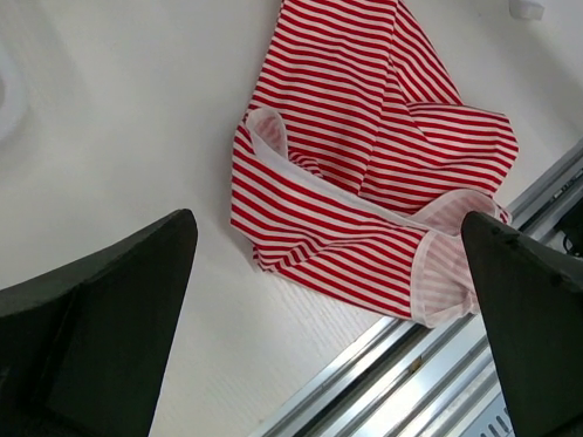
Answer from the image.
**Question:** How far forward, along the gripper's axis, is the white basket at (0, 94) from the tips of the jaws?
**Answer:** The white basket at (0, 94): 14.6 centimeters.

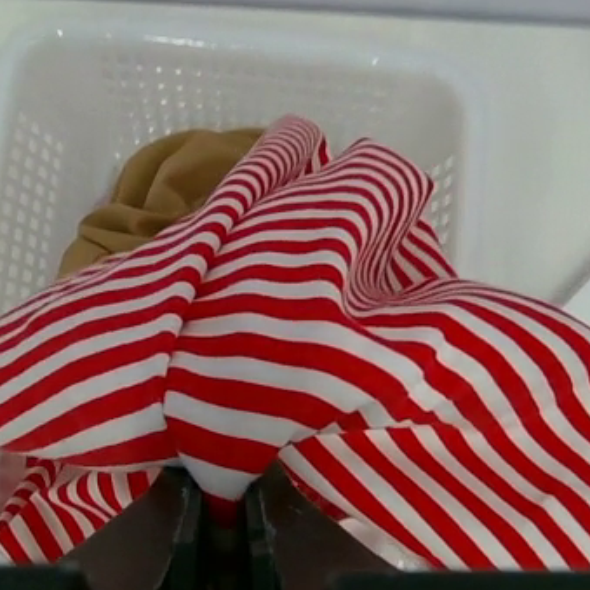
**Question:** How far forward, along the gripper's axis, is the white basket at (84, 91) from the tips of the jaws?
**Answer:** The white basket at (84, 91): 29.5 centimeters.

